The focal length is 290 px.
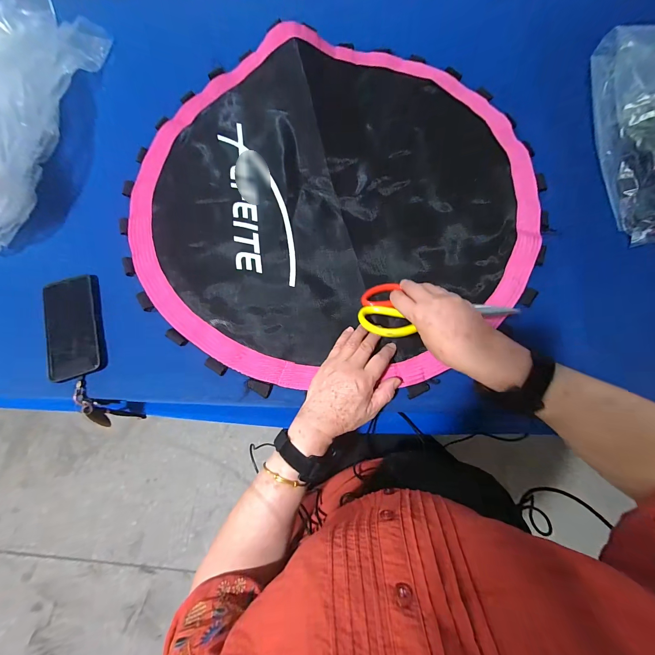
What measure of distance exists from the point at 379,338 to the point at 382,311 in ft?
0.143

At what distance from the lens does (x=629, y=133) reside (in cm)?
48.2

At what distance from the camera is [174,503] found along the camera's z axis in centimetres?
104.5

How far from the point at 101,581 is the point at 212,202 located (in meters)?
1.344

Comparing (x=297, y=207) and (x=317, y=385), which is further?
(x=297, y=207)

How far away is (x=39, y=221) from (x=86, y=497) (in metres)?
1.071

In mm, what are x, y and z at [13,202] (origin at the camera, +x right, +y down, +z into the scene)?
(-499, -199, 453)

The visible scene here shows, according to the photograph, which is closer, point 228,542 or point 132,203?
point 228,542

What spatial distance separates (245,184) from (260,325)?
0.269m

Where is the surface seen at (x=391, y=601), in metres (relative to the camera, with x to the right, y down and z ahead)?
(0.045, 0.193, 0.201)

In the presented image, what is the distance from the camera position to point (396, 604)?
0.653ft

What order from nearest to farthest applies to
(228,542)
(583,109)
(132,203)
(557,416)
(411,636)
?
(411,636) < (557,416) < (228,542) < (132,203) < (583,109)

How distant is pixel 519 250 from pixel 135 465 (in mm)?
1376

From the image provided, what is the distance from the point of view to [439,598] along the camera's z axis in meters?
0.197

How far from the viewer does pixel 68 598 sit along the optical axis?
980 millimetres

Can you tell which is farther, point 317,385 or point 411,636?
point 317,385

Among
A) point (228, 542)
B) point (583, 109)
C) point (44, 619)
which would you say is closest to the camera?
point (228, 542)

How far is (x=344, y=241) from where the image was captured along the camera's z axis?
1.605ft

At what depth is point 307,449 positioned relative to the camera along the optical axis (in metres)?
0.360

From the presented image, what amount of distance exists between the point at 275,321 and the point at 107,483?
1134mm

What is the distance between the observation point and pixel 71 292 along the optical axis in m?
0.447

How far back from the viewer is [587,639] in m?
0.163

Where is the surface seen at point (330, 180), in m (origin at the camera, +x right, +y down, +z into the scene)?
(0.006, -0.268, 0.519)
